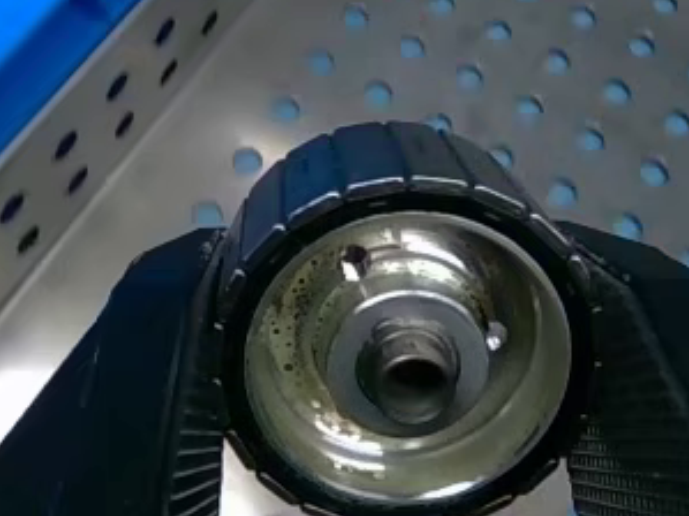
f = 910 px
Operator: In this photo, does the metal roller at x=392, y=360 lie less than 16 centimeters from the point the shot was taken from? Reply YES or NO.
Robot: YES
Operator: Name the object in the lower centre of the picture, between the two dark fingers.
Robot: A round metal part with a black ribbed rim
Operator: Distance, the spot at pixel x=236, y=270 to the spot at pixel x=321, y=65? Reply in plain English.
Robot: Best guess: 18.1 centimeters.
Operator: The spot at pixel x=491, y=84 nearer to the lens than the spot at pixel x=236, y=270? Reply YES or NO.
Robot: NO
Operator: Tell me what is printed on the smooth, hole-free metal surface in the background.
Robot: The metal surface isn't hole-free; it is perforated with many round holes, and no printing is visible on it.
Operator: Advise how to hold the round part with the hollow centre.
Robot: Grip the outer rim firmly from opposite sides
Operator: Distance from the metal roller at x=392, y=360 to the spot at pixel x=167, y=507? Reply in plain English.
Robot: Close to 2.9 centimeters.
